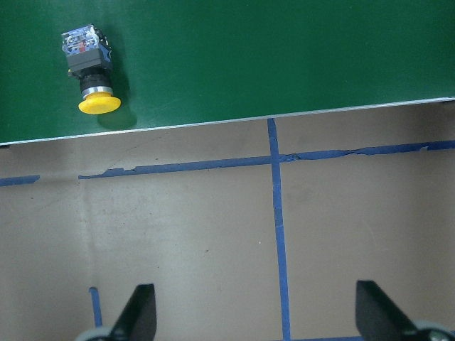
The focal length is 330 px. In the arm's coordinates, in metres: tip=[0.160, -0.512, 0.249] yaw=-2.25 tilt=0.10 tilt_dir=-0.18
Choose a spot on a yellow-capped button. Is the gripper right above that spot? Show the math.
Yellow-capped button: pixel (97, 102)
Spot straight below the gripper: (250, 213)
Offset right in the image ≈ -0.142 m
Offset up in the image ≈ 0.123 m
Image right, in the arm's axes = (cos(yaw), sin(yaw)) = (cos(-2.25), sin(-2.25)) = (-0.628, -0.778)
Image up, in the arm's axes = (-sin(yaw), cos(yaw)) = (0.778, -0.628)
Move = offset right * image right + offset up * image up = -0.142 * (-0.628, -0.778) + 0.123 * (0.778, -0.628) = (0.185, 0.033) m
Goal = tip + move = (0.160, -0.512) + (0.185, 0.033) = (0.345, -0.479) m
Length of the move = sqrt(0.185^2 + 0.033^2) = 0.188 m
Lined up (within 0.02 m)? 0.188 >= 0.02, so no
